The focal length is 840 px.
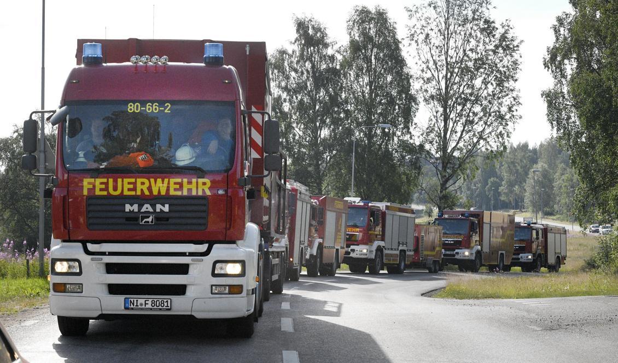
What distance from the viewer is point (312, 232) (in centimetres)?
2772

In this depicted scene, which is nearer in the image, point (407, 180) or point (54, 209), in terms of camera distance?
point (54, 209)

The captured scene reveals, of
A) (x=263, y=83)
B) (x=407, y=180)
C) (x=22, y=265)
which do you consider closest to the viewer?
(x=263, y=83)

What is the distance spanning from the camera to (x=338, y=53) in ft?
192

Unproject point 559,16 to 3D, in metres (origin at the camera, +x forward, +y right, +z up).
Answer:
(43.84, 13.09, 8.63)

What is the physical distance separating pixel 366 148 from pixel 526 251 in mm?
12853

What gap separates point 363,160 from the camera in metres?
56.2

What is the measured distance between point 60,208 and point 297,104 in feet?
161

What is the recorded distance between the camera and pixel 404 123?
182 ft

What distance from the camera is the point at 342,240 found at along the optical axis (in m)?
31.8

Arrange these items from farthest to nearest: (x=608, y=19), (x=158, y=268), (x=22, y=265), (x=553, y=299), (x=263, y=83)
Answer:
(x=608, y=19), (x=22, y=265), (x=553, y=299), (x=263, y=83), (x=158, y=268)

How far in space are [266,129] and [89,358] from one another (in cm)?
323

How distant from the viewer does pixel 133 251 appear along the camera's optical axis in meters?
9.20

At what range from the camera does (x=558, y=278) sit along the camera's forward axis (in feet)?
93.1

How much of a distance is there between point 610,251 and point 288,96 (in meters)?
27.4

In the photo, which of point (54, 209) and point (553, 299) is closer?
point (54, 209)

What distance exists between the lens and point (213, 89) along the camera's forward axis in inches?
383

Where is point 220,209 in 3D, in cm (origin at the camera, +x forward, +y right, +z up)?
(929, -98, -31)

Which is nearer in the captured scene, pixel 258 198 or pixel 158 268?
pixel 158 268

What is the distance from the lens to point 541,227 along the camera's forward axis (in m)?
52.0

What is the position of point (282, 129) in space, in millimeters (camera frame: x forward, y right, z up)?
(57500, -1820, 3546)

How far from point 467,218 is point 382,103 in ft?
53.6

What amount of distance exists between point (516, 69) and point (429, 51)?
18.0ft
